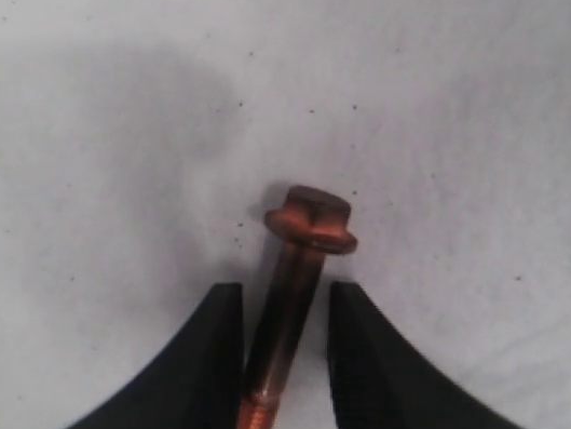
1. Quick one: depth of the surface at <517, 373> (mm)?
121
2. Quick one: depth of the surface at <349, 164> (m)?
0.117
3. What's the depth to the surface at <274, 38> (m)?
0.114
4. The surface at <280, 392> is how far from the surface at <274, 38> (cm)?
7.6
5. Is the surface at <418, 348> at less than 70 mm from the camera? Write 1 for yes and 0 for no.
0
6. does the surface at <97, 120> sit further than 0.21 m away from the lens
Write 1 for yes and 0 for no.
0
